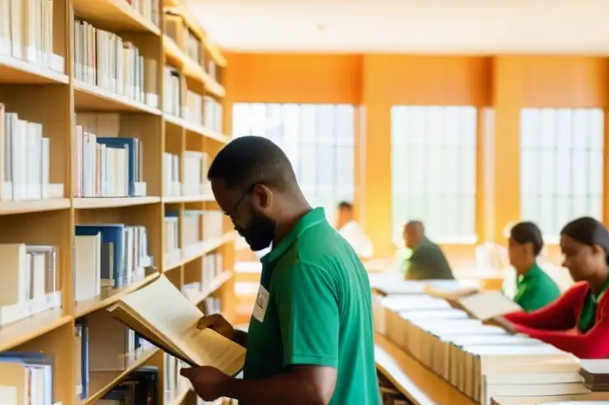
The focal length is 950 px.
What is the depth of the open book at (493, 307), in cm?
501.2
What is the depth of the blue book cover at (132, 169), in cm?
385.4
